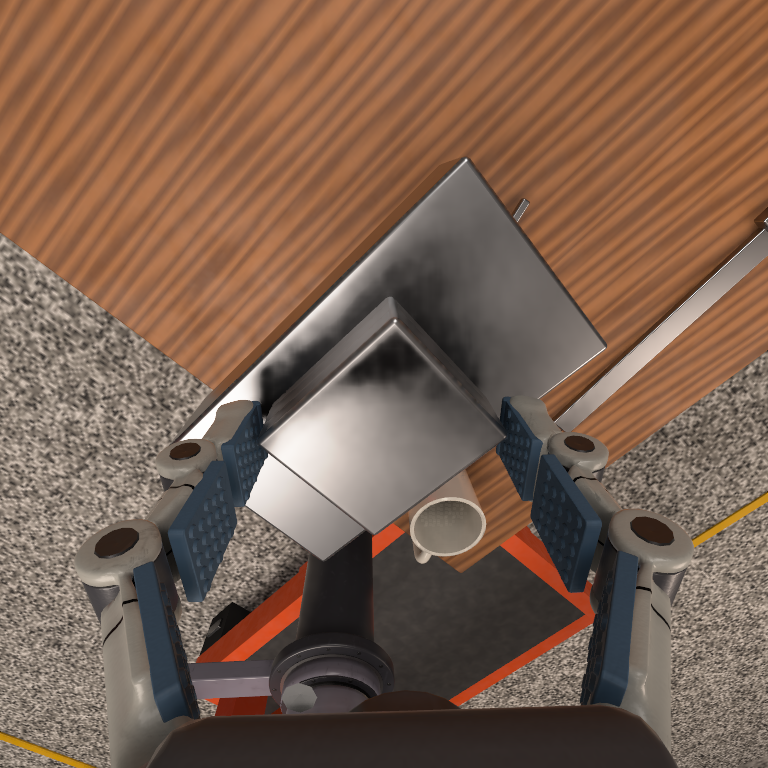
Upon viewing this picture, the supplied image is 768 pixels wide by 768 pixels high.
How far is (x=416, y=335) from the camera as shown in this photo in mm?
122

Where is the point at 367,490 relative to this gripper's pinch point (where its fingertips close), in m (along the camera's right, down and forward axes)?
(-0.005, 0.016, 0.003)

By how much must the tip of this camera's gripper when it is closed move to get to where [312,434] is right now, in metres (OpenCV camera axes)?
(-0.022, -0.004, -0.007)

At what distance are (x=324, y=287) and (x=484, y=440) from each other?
7.8 centimetres

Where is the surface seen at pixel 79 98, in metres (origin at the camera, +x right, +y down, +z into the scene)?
(-0.241, -0.226, 0.337)

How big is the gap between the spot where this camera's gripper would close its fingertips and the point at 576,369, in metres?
0.078

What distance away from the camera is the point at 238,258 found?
0.391m

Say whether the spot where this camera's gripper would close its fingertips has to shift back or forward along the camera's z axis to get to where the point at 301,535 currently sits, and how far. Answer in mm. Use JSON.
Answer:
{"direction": "forward", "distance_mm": 46}

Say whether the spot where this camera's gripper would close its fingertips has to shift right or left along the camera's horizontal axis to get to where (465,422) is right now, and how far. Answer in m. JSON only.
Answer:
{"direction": "right", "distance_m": 0.026}

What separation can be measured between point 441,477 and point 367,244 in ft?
0.279

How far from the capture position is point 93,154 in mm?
353

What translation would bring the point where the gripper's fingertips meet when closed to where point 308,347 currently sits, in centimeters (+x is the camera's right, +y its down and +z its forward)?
(-2.6, -3.2, 1.1)

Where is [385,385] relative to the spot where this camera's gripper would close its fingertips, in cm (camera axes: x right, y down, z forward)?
(0.1, -1.9, -1.3)

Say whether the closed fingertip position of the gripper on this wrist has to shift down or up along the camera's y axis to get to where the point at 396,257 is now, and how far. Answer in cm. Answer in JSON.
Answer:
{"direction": "up", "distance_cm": 6.0}

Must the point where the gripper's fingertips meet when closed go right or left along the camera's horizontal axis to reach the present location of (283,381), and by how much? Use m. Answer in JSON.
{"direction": "left", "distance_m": 0.036}

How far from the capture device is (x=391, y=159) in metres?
0.363

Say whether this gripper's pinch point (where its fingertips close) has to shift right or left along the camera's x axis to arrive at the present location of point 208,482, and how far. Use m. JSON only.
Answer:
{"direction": "left", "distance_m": 0.042}

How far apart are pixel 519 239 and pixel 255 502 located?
14.2 centimetres

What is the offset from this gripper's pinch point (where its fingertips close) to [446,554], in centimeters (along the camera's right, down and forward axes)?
(6.5, 15.6, 29.8)

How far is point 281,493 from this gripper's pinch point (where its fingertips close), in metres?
0.061
